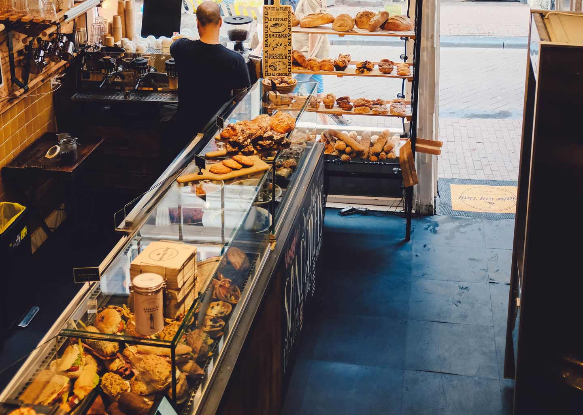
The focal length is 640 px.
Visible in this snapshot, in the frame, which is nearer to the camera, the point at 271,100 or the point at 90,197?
the point at 271,100

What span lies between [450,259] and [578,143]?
2802 mm

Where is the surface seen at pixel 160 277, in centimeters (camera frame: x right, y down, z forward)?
(-40, 21, 195)

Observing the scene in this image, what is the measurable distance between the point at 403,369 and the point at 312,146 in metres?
1.52

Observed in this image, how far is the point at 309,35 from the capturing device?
6.02m

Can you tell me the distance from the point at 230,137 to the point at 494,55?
8948 millimetres

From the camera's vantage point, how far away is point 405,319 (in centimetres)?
429

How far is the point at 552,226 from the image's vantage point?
8.09 ft

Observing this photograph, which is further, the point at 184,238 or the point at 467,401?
the point at 467,401

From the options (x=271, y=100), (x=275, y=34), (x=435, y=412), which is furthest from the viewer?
(x=275, y=34)

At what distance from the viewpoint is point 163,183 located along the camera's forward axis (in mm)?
2861

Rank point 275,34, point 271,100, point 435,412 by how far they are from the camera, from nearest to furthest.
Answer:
point 435,412
point 271,100
point 275,34

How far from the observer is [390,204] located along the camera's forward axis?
5.93 metres

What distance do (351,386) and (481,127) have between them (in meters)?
5.21

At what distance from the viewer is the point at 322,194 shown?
462 centimetres

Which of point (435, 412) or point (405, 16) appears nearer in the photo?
point (435, 412)

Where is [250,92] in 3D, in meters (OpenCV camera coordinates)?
(-0.28, -0.77, 4.22)

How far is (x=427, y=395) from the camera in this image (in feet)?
11.7

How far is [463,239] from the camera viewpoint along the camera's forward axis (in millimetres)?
5352

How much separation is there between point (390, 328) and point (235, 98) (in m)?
1.81

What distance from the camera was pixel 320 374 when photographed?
373 centimetres

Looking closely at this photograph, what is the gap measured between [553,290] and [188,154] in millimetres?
1835

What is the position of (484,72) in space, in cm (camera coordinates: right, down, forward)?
(308, -216, 1016)
